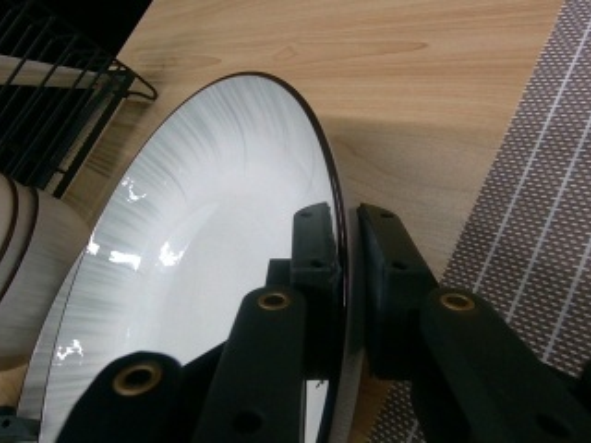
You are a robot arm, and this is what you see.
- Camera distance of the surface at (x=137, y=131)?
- Its depth is about 35.0 cm.
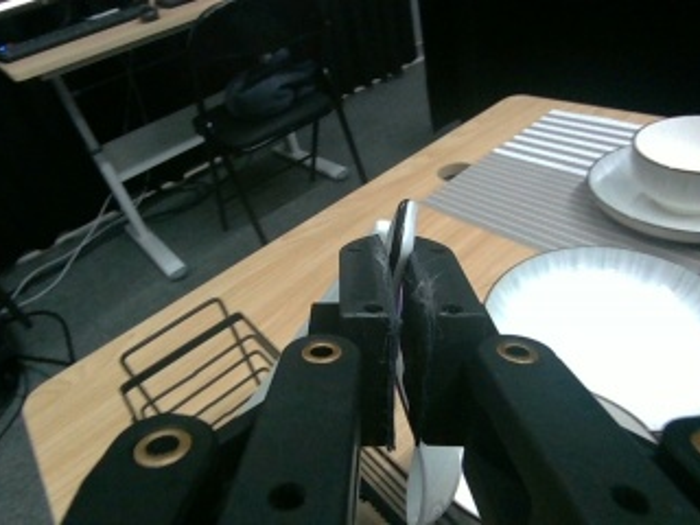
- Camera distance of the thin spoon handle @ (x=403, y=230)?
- Its depth is about 10.3 cm.
